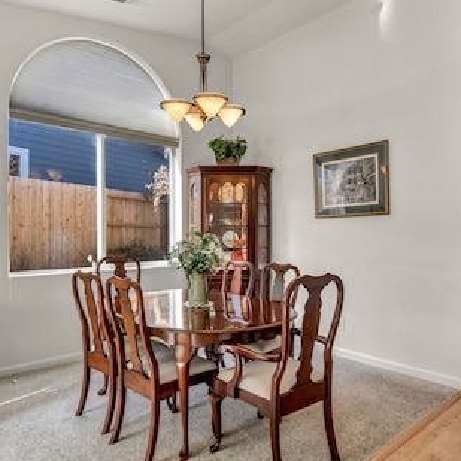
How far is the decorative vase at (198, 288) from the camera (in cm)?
274.4
